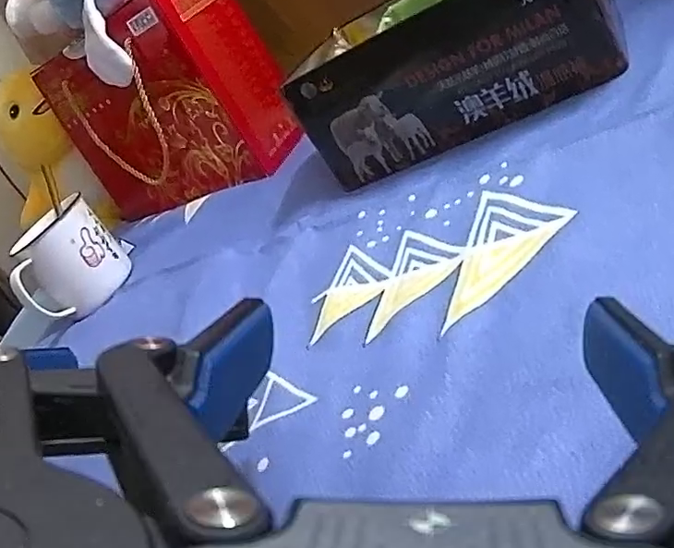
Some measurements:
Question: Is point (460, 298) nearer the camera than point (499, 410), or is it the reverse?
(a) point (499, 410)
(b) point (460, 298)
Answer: a

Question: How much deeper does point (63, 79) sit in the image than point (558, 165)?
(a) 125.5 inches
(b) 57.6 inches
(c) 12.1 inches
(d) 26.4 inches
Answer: c

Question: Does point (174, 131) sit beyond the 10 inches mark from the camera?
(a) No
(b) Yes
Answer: b

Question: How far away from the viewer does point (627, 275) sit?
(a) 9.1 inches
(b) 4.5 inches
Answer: a

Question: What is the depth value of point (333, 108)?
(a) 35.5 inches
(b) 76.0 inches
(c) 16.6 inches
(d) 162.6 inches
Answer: c

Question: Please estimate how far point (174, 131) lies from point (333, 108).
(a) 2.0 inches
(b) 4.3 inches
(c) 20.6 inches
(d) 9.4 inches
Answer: d

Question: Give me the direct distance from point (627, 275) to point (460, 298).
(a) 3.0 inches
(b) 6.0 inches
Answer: a

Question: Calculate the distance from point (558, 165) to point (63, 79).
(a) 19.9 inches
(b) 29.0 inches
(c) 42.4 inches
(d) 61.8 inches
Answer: a

